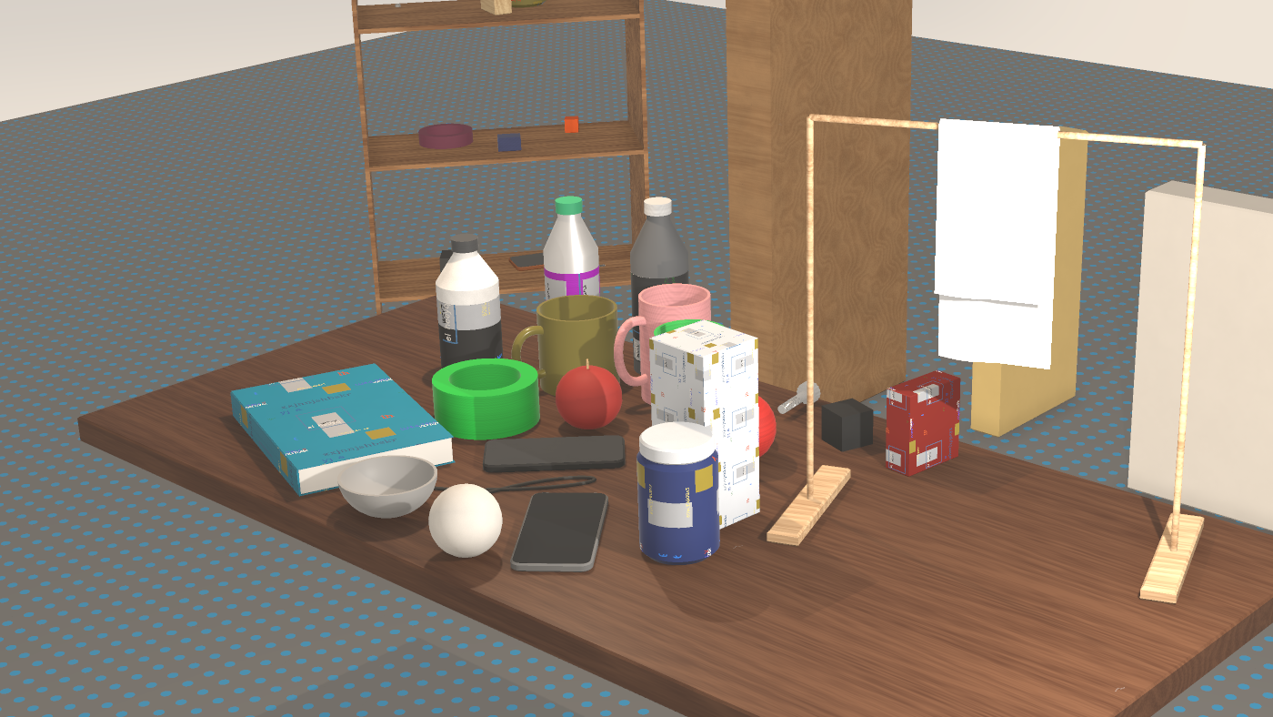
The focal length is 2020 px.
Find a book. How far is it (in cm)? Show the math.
Position in the image: (336, 425)
Endpoints: (257, 445), (426, 411)
Apparent size = sqrt((426 - 257)^2 + (445 - 411)^2) = 172 px
Actual size ≈ 17.5 cm
Depth = focal length * actual size / apparent size = 2020 * 17.5 / 172 = 205.5 cm
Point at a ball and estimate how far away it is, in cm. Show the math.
Position in the image: (465, 520)
Endpoints: (432, 504), (497, 537)
Apparent size = sqrt((497 - 432)^2 + (537 - 504)^2) = 73 px
Actual size ≈ 6.5 cm
Depth = focal length * actual size / apparent size = 2020 * 6.5 / 73 = 179.9 cm
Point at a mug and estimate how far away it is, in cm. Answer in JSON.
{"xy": [572, 337], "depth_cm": 216.9}
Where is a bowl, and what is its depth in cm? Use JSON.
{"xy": [387, 485], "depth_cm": 196.9}
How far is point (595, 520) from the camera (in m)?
1.884
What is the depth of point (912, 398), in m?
1.946
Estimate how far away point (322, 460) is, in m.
1.984
